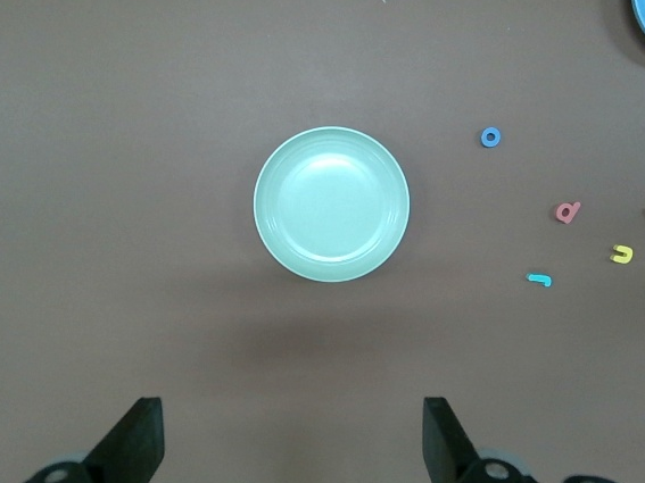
Question: Could you estimate how far pixel (47, 98) is from the camera (cm)? Format: JSON
Answer: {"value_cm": 55.8}

Question: how far away is pixel (267, 9) from pixel (47, 98)
In cm, please. Format: JSON
Answer: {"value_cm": 30.3}

Question: What depth would a depth sensor at the camera report for pixel (259, 377) (cm)? Format: JSON
Answer: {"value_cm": 62.3}

Question: How far does the camera sit from pixel (267, 9) (cm)? Format: JSON
Answer: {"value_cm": 54.5}

Question: From the camera, how far is pixel (120, 210) (cm)? Format: JSON
Answer: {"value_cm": 58.2}

